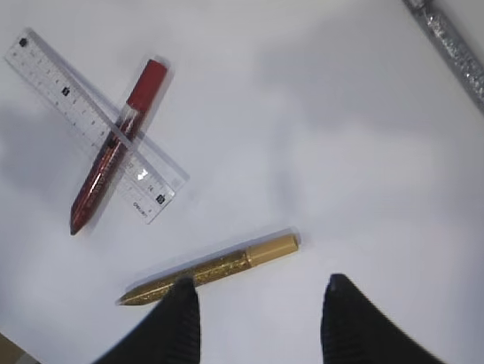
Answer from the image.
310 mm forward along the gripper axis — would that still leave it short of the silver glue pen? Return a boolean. false
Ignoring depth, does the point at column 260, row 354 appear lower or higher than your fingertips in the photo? lower
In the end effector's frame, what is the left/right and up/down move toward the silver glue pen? right 127 mm, up 30 mm
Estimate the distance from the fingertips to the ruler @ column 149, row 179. around 188 mm
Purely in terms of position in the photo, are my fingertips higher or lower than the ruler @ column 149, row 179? lower
